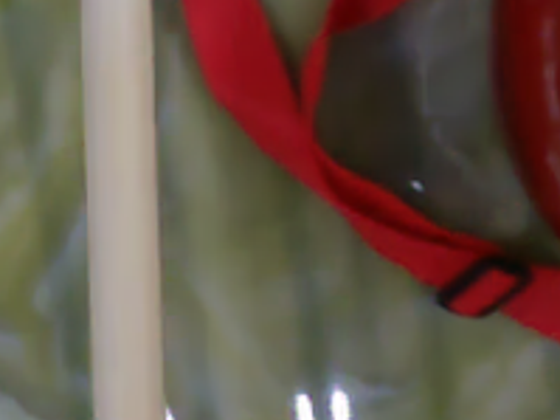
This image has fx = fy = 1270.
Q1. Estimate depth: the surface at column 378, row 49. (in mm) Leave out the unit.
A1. 414

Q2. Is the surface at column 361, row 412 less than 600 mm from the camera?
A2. Yes.

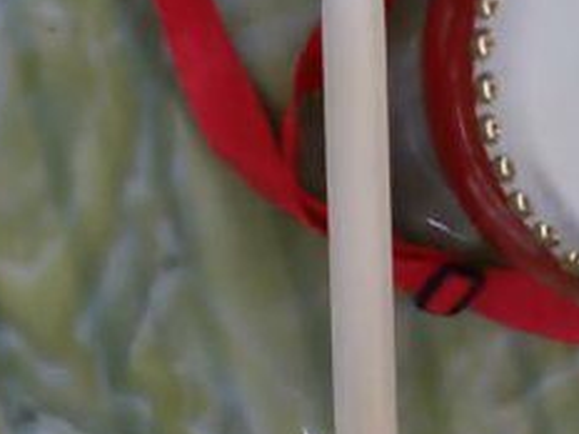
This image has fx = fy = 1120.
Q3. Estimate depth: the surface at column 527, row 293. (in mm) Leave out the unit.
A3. 431

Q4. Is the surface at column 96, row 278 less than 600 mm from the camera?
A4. Yes.

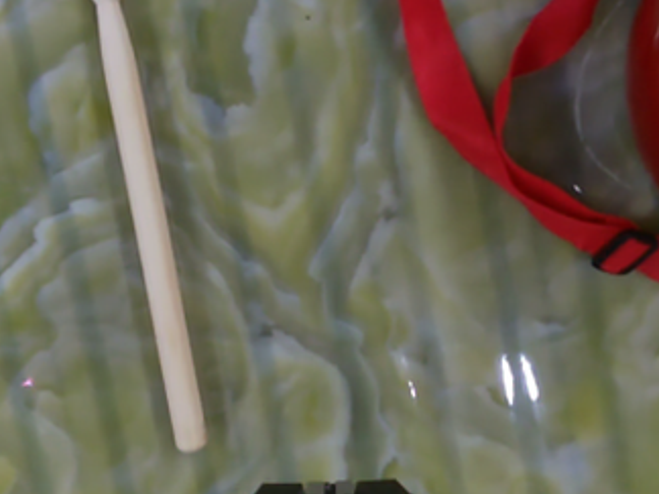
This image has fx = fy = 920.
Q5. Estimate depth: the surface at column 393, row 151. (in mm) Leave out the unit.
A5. 433

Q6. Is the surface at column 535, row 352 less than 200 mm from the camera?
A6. No.

